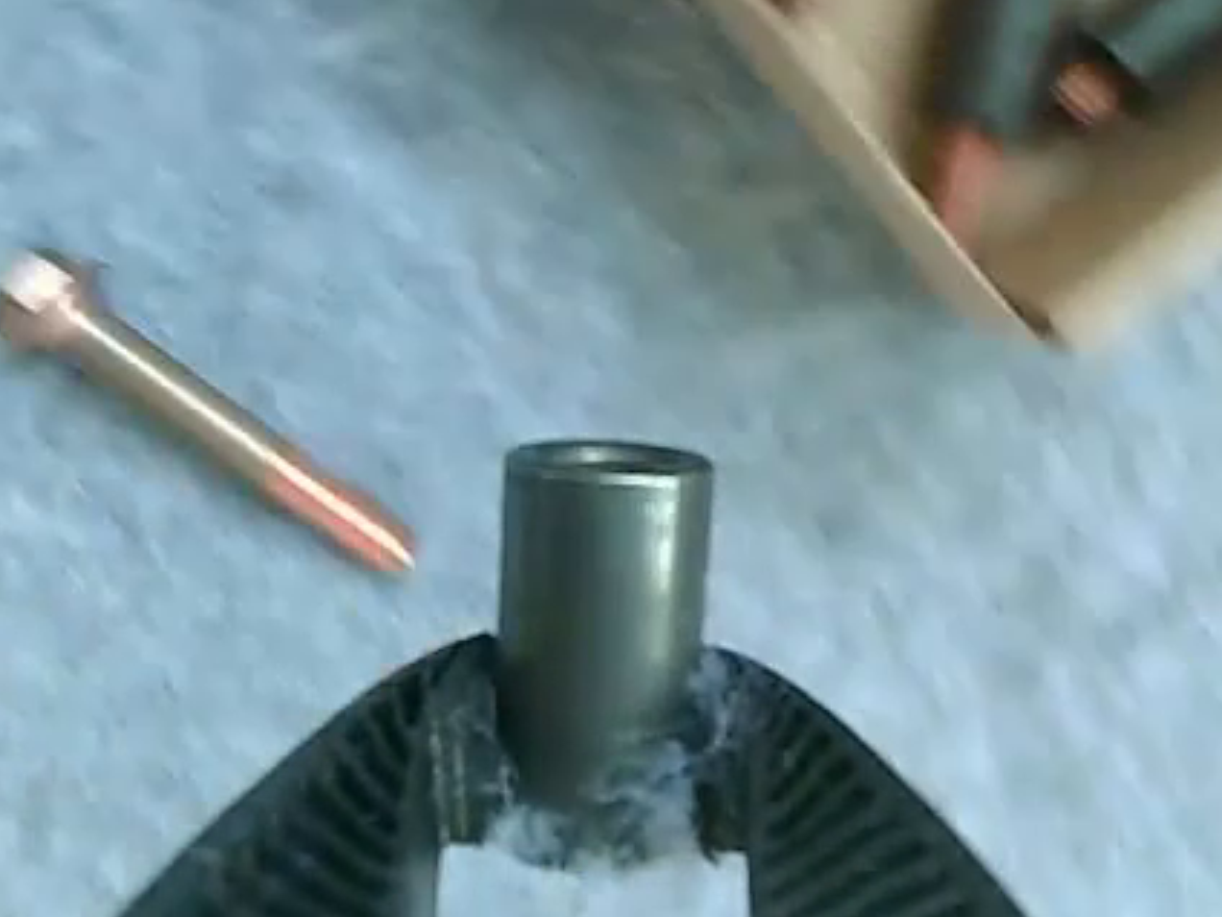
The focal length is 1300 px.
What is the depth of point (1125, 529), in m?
0.218
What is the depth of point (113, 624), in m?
0.217
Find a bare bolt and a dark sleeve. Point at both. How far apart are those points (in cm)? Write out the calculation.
Bare bolt: pixel (206, 413), depth ≈ 20.6 cm
Dark sleeve: pixel (609, 578), depth ≈ 9.9 cm
Gap across the image ≈ 7.0 cm
Depth gap = 20.6 − 9.9 = 10.7 cm
Total distance = √(gap across the image² + depth gap²) = √(7.0² + 10.7²) = 12.8 cm
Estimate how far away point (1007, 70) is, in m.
0.187
